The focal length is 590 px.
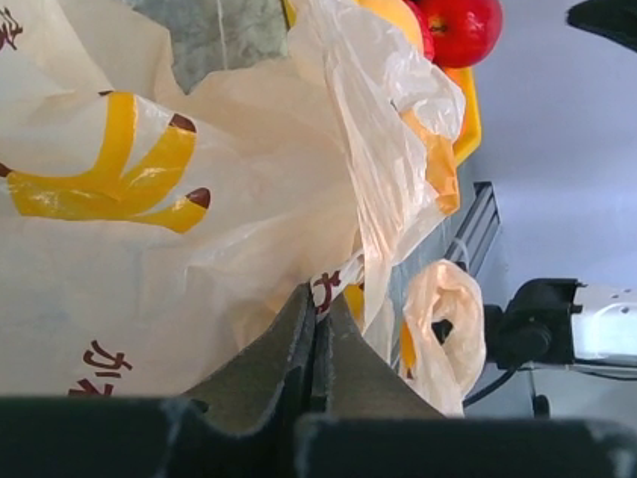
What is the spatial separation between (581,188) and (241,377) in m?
0.810

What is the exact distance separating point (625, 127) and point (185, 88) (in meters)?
0.612

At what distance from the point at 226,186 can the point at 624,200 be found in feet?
2.500

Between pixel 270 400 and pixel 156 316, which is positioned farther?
pixel 156 316

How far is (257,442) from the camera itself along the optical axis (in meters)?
0.047

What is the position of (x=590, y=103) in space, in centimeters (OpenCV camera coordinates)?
(34.9, -17.4, 73.8)

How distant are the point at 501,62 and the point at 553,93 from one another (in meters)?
0.078

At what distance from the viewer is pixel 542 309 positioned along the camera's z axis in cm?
56.0

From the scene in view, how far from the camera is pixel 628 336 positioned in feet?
1.735

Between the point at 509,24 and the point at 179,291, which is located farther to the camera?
the point at 509,24

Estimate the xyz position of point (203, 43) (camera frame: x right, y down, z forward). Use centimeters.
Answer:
(-6.9, -11.8, 35.6)

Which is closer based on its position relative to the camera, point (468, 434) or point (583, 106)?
point (468, 434)

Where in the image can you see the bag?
(91, 167)

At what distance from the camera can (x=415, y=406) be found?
0.255 ft

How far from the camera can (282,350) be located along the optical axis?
4.00 inches

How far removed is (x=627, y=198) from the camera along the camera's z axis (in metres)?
0.779

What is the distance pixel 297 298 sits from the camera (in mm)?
134

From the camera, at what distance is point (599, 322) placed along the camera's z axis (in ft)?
1.759
